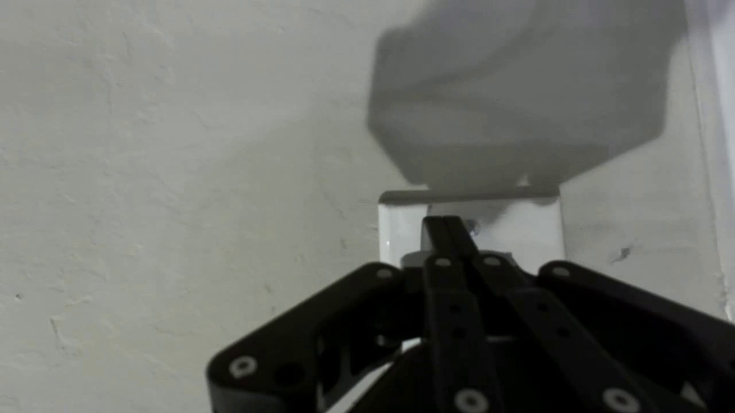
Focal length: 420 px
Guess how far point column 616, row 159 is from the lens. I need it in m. 0.194 metres
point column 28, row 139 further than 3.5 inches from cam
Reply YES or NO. YES
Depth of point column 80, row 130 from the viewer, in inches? 7.9 inches
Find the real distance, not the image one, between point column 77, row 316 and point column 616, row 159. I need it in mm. 255 millimetres
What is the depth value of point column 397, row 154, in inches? 7.8 inches
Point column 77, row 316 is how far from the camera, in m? 0.189 metres
